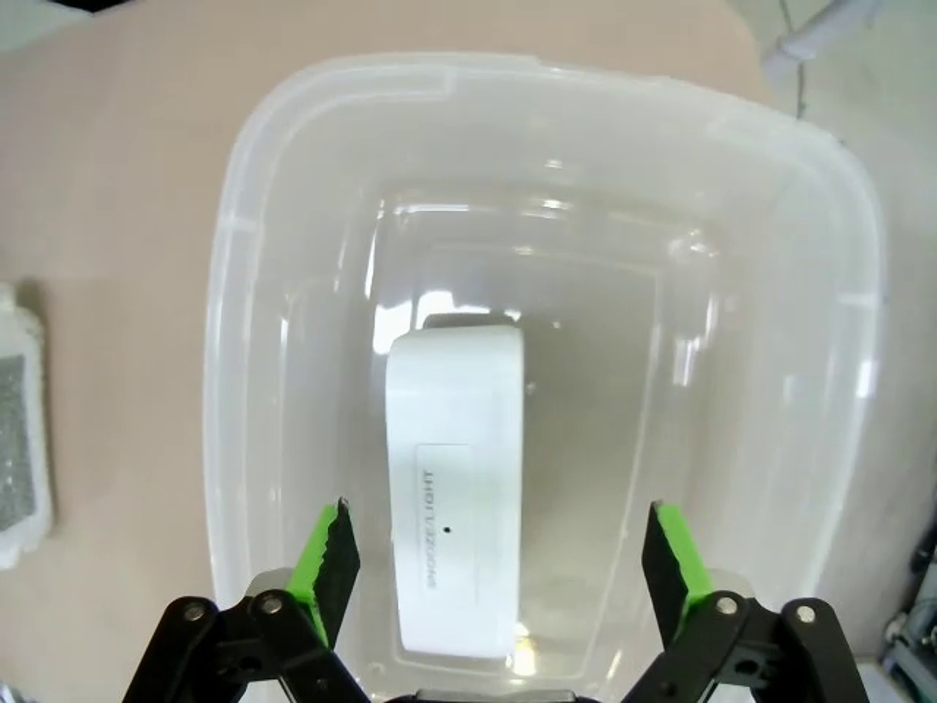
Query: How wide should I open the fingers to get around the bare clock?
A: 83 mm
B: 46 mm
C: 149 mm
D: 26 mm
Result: B
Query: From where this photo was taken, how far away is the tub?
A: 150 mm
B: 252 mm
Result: A
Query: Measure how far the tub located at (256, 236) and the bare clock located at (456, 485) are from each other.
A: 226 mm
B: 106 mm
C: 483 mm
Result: B
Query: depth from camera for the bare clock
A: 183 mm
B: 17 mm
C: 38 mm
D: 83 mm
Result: A
